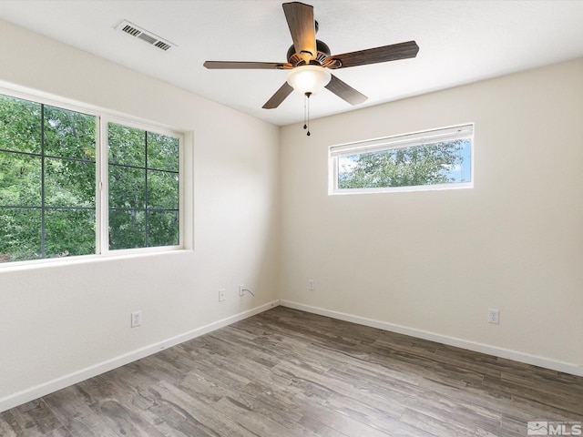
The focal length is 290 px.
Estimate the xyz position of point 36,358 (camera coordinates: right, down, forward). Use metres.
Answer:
(-1.73, 0.95, 1.98)

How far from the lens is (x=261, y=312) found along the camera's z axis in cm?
374

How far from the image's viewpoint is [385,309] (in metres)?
3.20

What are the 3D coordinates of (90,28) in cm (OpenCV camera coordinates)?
(-132, -125, 191)

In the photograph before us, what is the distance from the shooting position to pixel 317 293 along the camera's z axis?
371cm

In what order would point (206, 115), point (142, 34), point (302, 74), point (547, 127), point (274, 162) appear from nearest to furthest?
1. point (302, 74)
2. point (142, 34)
3. point (547, 127)
4. point (206, 115)
5. point (274, 162)

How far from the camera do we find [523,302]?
247cm

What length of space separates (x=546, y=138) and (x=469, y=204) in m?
0.74

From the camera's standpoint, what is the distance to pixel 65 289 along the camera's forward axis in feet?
6.89

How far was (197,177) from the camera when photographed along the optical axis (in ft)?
9.84

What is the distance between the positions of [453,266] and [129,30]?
3245 millimetres

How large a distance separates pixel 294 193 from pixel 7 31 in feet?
9.50

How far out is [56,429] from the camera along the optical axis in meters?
1.68

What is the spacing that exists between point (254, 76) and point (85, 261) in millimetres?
2025

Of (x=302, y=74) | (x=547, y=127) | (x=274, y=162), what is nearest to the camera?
(x=302, y=74)

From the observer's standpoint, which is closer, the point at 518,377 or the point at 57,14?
the point at 57,14

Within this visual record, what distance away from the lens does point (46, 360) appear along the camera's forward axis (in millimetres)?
2016

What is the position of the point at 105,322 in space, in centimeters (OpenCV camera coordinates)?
(-148, 83, 231)

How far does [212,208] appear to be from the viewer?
316 cm

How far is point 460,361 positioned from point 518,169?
171 centimetres

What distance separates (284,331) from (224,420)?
1.39 metres

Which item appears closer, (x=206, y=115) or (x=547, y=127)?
(x=547, y=127)

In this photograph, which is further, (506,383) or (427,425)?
(506,383)
